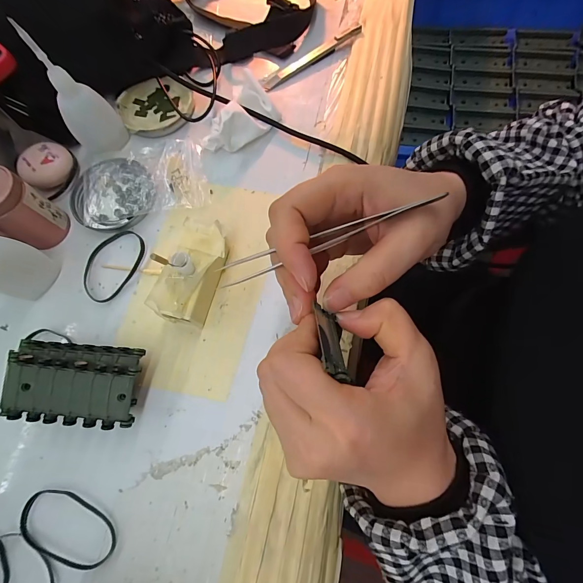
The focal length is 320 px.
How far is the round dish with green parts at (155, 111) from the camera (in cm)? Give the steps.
Edges: (116, 106), (194, 106)
True size ≈ 8.4 cm
Size in pixels = 194 − 116 = 78 px
Depth = focal length × true size / size in pixels = 320 × 8.4 / 78 = 34.5 cm
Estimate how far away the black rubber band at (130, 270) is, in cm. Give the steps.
Edges: (137, 233), (88, 296)
True size ≈ 7.3 cm
Size in pixels = √((137 − 88)² + (296 − 233)²) = 80 px
Depth = focal length × true size / size in pixels = 320 × 7.3 / 80 = 29.2 cm
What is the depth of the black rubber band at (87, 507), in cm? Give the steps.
Edges: (25, 504), (111, 554)
True size ≈ 7.2 cm
Size in pixels = √((111 − 25)² + (554 − 504)²) = 99 px
Depth = focal length × true size / size in pixels = 320 × 7.2 / 99 = 23.3 cm
